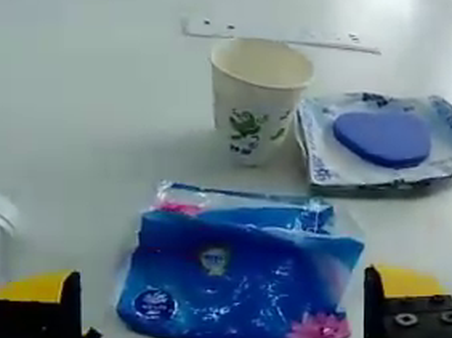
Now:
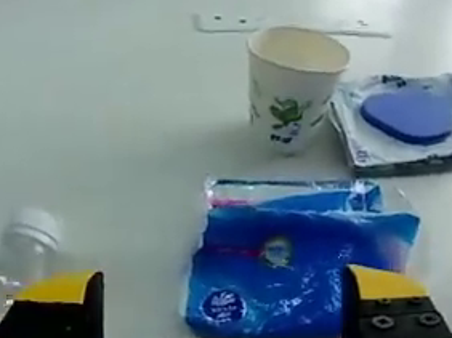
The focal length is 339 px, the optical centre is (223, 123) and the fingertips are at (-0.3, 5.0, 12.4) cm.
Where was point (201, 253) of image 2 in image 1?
[139, 252]
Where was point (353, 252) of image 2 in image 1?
[292, 270]
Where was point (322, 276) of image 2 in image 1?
[256, 289]
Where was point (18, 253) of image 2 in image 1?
out of view
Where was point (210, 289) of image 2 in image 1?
[145, 287]
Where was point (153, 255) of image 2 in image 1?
[96, 248]
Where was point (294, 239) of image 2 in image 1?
[233, 250]
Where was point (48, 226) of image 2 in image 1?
[7, 211]
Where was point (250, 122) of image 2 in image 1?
[214, 130]
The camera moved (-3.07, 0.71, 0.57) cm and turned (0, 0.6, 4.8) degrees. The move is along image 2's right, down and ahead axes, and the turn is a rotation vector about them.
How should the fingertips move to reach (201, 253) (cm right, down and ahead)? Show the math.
Same point in image 1: (139, 252)
Lens distortion: significant, but it mostly cancels in the depth
With the camera's turn undone = (139, 252) rotated by (0, -0.6, -4.8) degrees = (146, 259)
Shift in x = 146 - 201 = -55 px
Pixels from centre = 146 - 223 = -77 px
Depth = (focal length · move right - pixels from centre · move ahead) / shift = (339 · (-3.07) - (-77) · 0.57) / (-55) = (-1040.73 - (-43.89)) / (-55) = -996.84 / (-55) = 18.1 cm
Right of the camera ≈ -1.2 cm
Down from the camera ≈ 7.3 cm
From the fingertips = (right, down, depth) - fingertips = (-1.2, 7.3, 18.1) - (-0.3, 5.0, 12.4) = (-0.9, 2.3, 5.7) cm
Between the fingers? no
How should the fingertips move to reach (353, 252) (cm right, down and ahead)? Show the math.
Same point in image 1: (292, 270)
Lens distortion: too large to triangulate
Estimated depth ≈ 17.5 cm
Right of the camera ≈ 7.5 cm
Down from the camera ≈ 7.4 cm
From the fingertips = (right, down, depth) - fingertips = (7.5, 7.4, 17.5) - (-0.3, 5.0, 12.4) = (7.8, 2.4, 5.1) cm
Between the fingers? no
